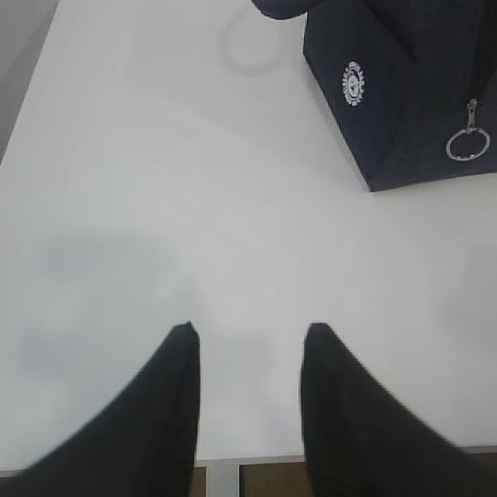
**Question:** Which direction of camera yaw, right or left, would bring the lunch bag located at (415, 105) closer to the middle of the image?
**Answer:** right

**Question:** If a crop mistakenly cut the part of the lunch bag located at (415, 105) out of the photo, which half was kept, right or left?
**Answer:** left

